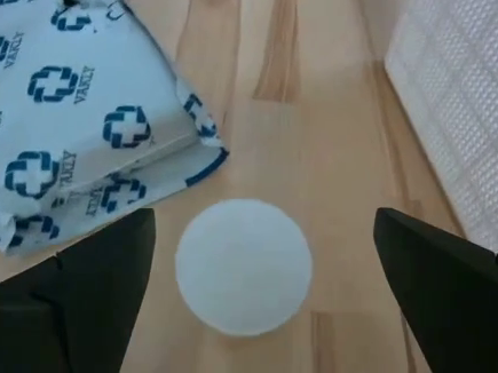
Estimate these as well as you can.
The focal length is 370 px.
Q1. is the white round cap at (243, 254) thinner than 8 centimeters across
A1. Yes

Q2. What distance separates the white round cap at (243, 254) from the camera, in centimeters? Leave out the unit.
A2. 12

